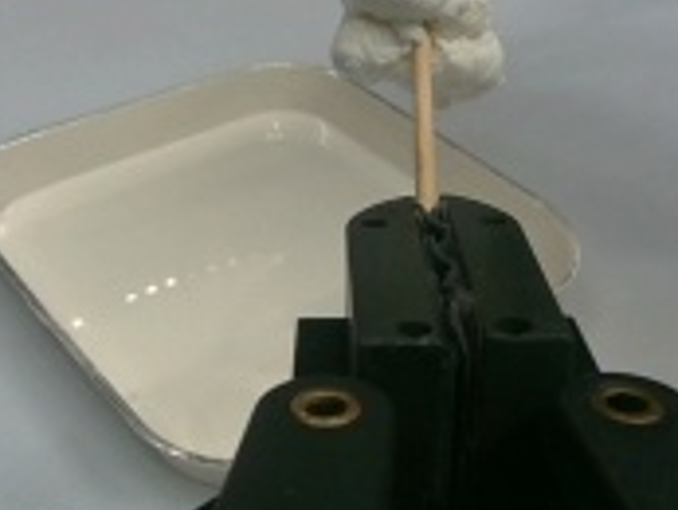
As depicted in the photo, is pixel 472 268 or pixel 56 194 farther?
pixel 56 194

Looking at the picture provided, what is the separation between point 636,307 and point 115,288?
0.162m

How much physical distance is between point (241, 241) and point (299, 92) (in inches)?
3.30

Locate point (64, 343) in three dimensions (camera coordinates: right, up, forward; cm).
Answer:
(-6.9, -2.2, 21.4)

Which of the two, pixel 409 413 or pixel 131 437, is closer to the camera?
pixel 409 413

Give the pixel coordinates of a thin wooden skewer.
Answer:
[425, 131]

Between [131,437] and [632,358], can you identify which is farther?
[632,358]

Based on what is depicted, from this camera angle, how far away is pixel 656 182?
1.071 ft

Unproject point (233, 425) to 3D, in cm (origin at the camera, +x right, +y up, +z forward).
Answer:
(-2.7, -4.3, 21.8)

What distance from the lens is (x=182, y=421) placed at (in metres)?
0.217

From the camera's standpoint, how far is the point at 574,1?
0.453m

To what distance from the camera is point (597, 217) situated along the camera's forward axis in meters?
0.306

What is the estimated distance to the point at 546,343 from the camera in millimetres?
77

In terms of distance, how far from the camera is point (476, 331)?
80mm

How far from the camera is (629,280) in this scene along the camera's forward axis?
11.02 inches

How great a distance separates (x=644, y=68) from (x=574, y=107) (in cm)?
6.3

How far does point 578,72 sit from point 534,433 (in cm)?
34.0

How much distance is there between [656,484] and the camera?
0.063 meters
